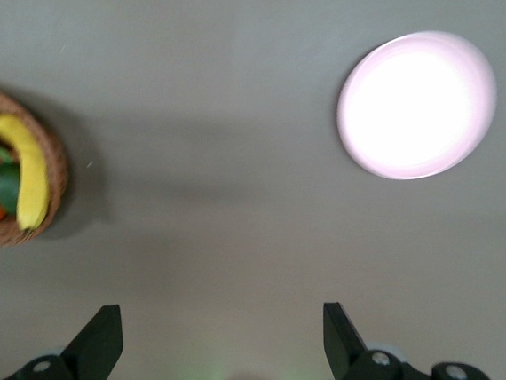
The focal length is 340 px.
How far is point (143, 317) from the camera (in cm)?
63.3
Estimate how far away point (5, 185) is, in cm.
50.0
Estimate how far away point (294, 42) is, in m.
0.484
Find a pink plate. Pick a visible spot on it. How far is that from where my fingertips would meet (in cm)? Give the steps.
Where the fingertips would meet: pixel (222, 309), depth ≈ 16.4 cm
Pink plate: pixel (416, 104), depth ≈ 48.3 cm
Forward = object depth − fingertip depth = 48.3 − 16.4 = 31.9 cm
Right of the fingertips ≈ 25.3 cm
Down from the fingertips ≈ -17.3 cm
Total distance = √(forward² + right² + down²) = √(31.9² + 25.3² + (-17.3)²) = 44.2 cm
